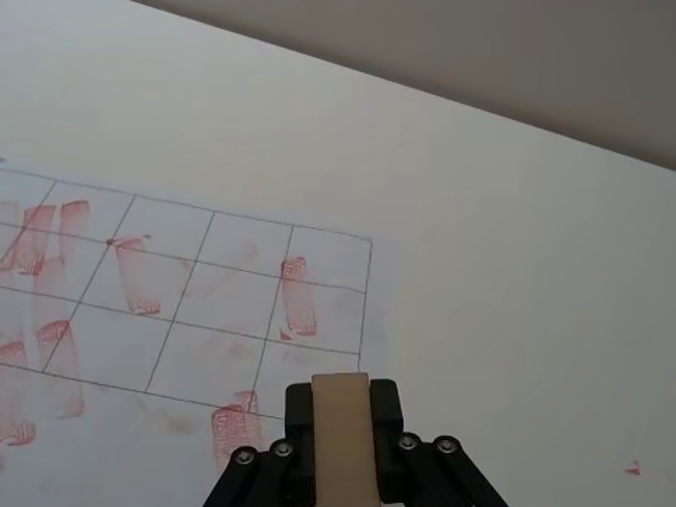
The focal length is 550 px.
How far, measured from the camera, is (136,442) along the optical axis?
196mm

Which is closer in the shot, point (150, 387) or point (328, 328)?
point (150, 387)

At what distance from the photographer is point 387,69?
355 millimetres

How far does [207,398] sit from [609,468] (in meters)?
0.161

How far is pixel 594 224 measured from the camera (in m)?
0.295

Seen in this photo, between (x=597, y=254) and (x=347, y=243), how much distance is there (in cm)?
12.9

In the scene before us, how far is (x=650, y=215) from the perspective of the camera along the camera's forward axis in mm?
304

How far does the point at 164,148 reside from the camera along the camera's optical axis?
28.5cm

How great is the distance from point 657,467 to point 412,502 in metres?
0.134

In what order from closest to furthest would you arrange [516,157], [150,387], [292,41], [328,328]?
[150,387], [328,328], [516,157], [292,41]

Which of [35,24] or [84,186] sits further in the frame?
[35,24]

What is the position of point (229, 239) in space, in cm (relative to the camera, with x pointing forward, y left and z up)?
(25.8, 5.1, 0.7)

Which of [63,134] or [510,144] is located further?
[510,144]

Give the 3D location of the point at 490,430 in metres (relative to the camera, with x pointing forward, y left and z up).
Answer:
(0.220, -0.061, -0.071)

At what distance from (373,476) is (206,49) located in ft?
0.930

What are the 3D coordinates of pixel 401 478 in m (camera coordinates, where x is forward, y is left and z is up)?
(0.148, -0.017, -0.061)

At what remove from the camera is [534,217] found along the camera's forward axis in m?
0.292

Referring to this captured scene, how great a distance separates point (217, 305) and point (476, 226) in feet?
0.447

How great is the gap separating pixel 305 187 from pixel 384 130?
2.65 inches

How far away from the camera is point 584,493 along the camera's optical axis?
0.689 ft

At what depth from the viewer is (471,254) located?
0.890 ft

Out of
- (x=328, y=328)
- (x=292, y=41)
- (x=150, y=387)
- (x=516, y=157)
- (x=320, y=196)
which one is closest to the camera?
(x=150, y=387)

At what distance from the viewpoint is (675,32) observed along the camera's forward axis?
0.948ft
